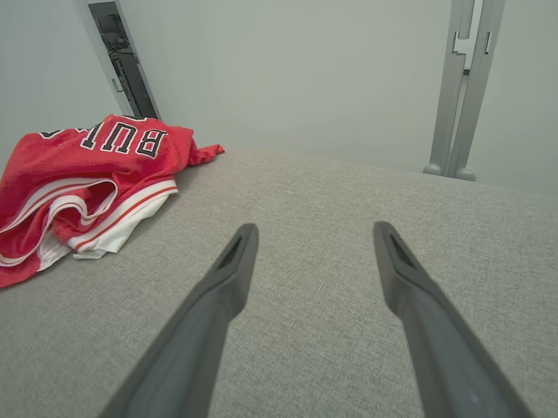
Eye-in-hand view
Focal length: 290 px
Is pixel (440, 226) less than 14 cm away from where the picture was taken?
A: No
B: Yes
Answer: A
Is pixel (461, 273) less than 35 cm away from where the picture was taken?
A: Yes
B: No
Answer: A
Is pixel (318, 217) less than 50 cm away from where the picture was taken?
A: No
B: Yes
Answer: B
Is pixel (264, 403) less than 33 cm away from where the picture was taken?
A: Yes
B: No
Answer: A
